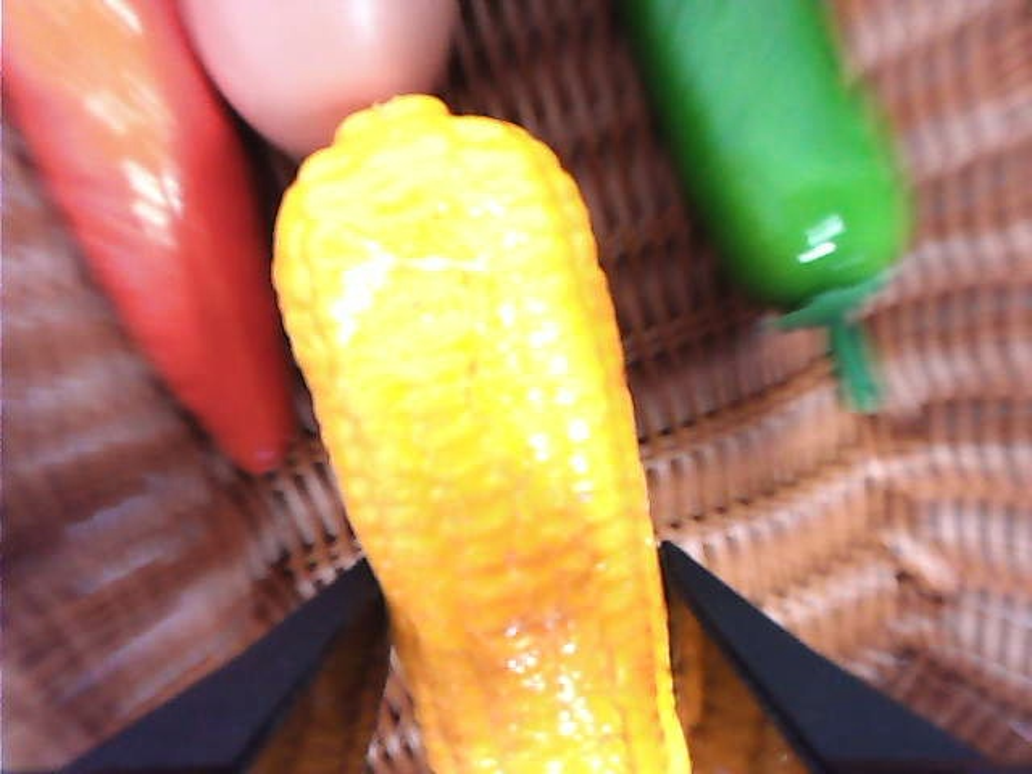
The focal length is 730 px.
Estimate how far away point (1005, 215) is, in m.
0.125
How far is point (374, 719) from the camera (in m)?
0.109
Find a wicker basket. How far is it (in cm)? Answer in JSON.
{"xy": [905, 531], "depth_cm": 16.2}
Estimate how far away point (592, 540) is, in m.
0.093
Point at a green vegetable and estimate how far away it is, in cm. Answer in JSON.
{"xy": [773, 145], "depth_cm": 12.2}
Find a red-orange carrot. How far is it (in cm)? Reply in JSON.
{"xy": [145, 242], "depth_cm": 12.6}
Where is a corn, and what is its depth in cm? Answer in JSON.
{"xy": [482, 470], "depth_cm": 8.9}
